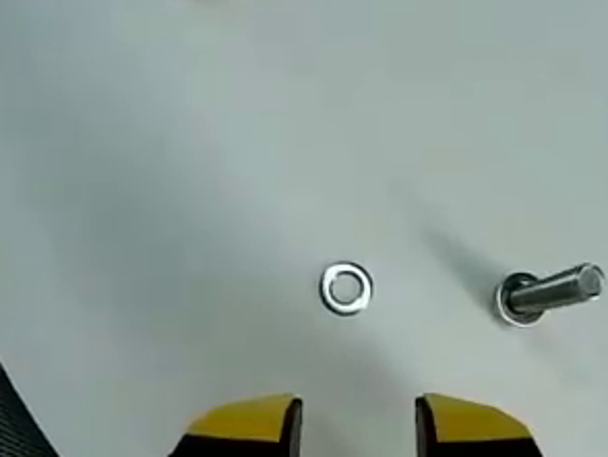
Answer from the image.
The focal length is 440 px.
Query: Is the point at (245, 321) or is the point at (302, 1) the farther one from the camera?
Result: the point at (302, 1)
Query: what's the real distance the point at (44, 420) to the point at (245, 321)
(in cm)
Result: 11.0 centimeters
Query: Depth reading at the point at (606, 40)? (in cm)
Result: 17.3 centimeters
